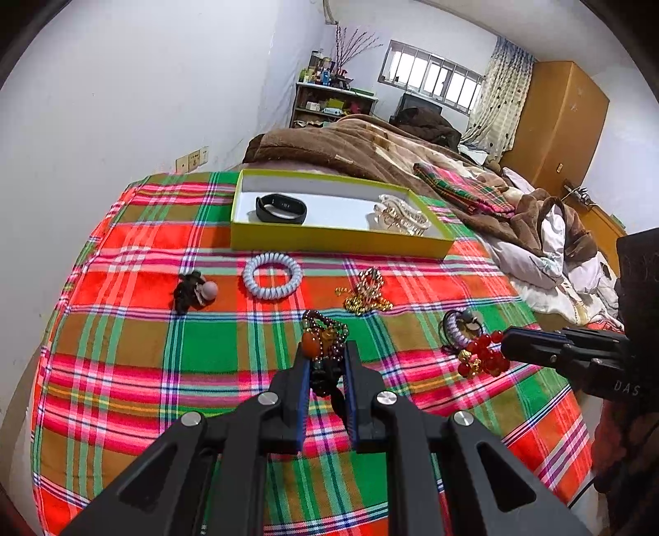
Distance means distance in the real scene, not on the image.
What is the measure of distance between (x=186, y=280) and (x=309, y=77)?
2.408m

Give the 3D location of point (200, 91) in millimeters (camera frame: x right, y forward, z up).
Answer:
(-569, 801, 879)

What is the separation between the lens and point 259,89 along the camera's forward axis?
1.261 meters

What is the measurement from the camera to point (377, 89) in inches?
76.84

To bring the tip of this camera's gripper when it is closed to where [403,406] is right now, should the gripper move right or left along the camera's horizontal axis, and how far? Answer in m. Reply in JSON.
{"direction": "right", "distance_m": 0.026}

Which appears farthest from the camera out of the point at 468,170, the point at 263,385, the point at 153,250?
the point at 468,170

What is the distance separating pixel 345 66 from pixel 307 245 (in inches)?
103.83

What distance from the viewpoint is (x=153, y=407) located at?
0.407 ft

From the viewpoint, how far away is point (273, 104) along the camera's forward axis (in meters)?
1.548

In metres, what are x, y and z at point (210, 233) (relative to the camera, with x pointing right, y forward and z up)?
(-0.128, 0.259, 0.056)

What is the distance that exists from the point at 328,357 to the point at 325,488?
8.8 centimetres

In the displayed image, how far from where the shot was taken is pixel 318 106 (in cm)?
191.9

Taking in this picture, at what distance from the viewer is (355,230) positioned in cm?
25.8

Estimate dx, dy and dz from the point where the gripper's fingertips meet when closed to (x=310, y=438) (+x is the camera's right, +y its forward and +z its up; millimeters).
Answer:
(-9, 7, -62)

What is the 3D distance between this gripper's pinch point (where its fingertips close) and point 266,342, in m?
0.070

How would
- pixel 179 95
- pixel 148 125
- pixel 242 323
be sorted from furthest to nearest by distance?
1. pixel 179 95
2. pixel 148 125
3. pixel 242 323

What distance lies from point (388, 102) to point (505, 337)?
8.847 feet

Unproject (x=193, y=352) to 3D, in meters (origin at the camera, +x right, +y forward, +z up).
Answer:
(-0.096, 0.161, -0.050)

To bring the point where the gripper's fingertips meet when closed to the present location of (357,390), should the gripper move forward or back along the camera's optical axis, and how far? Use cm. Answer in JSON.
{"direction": "back", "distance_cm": 4.6}

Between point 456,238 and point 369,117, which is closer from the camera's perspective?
point 456,238

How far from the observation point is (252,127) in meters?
1.419

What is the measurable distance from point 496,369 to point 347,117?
176.8 centimetres

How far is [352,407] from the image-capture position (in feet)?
0.255

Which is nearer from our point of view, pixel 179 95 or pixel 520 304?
pixel 520 304

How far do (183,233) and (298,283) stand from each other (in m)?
0.148

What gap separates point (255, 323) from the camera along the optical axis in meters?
0.193

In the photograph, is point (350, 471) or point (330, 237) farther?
point (330, 237)
